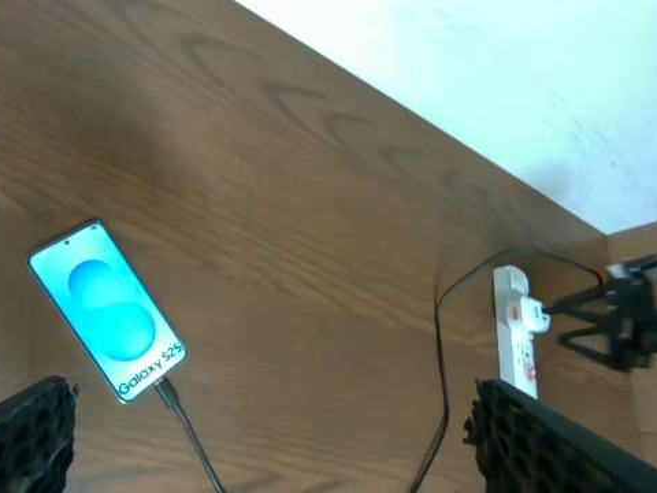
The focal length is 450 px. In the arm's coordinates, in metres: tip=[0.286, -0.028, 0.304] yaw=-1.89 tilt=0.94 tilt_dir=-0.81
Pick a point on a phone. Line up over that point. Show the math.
Phone: at (136, 348)
Going straight down, the gripper lands at: (51, 401)
Gap right in the picture ~ 0.058 m
Gap up in the picture ~ 0.043 m
Picture right, in the arm's axes = (cos(yaw), sin(yaw)) = (cos(-1.89), sin(-1.89)) = (-0.314, -0.949)
Picture up, in the arm's axes = (-sin(yaw), cos(yaw)) = (0.949, -0.314)
Move = gap right * picture right + gap up * picture up = 0.058 * (-0.314, -0.949) + 0.043 * (0.949, -0.314) = (0.023, -0.069) m
New position = tip + move = (0.286, -0.028) + (0.023, -0.069) = (0.309, -0.097) m
Length of the move = sqrt(0.023**2 + (-0.069)**2) = 0.073 m
Lined up before moving (within 0.02 m)? 0.073 >= 0.02, so no
